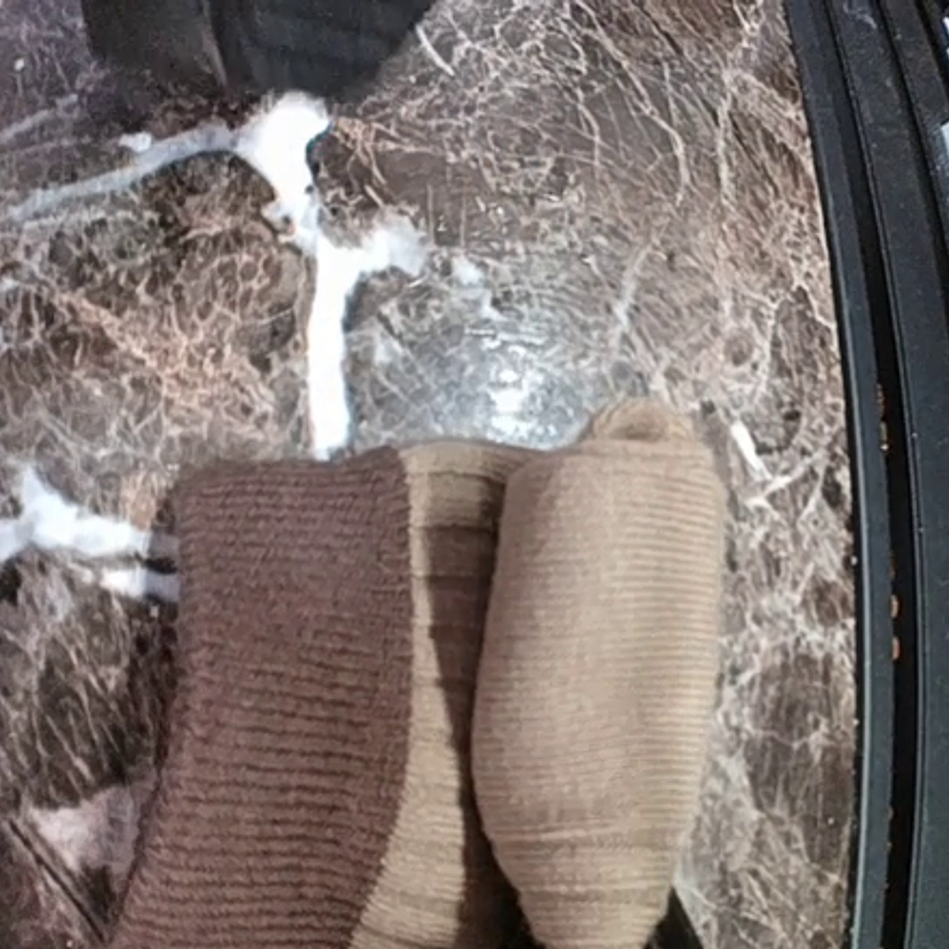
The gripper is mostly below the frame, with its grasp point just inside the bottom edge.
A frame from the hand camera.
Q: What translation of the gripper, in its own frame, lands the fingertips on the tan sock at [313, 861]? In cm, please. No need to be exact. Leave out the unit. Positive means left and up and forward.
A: [3, 2, -1]
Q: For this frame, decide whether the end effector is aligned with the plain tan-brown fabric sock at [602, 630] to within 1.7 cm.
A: No.
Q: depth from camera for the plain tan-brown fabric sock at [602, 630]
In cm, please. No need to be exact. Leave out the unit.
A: 8
